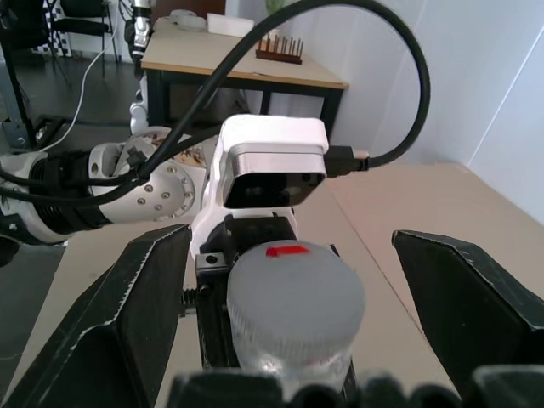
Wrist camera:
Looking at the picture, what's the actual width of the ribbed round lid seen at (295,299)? 4.5 cm or so.
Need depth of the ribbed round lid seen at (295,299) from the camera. Roughly 10.5 cm.
